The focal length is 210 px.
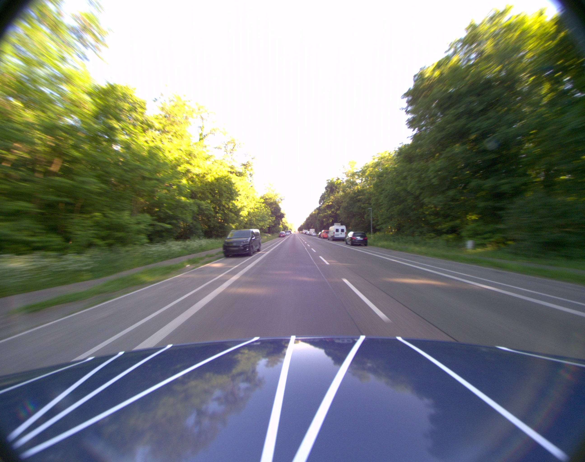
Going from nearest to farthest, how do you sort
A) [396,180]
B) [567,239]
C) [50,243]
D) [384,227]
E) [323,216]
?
1. [50,243]
2. [567,239]
3. [396,180]
4. [384,227]
5. [323,216]

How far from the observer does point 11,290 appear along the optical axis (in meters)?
6.24

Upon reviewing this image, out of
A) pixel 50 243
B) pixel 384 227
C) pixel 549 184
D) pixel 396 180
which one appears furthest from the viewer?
pixel 384 227

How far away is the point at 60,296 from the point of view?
6645mm

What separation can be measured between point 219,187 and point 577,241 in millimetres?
29781

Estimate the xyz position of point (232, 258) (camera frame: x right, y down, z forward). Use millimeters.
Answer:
(-4176, 1713, 14024)

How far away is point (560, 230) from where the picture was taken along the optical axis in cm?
1000

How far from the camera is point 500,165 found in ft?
44.9

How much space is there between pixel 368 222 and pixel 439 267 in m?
29.7

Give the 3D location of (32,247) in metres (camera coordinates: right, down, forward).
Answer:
(-10.91, 0.60, 8.60)

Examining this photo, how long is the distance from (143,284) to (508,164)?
21979mm

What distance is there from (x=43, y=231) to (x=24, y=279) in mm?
3961

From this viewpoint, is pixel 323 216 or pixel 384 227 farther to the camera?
pixel 323 216

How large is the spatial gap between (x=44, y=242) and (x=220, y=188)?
1819 centimetres

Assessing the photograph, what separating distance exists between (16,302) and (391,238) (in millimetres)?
29599

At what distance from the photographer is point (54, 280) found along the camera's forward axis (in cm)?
769

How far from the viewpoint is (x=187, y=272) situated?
10.2m

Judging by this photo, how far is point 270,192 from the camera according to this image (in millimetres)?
79363

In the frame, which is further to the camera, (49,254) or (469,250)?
(469,250)

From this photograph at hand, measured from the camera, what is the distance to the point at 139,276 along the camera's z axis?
8.65 metres

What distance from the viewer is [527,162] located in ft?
38.7

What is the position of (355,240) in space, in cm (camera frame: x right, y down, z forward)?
(639, 71, 2131)
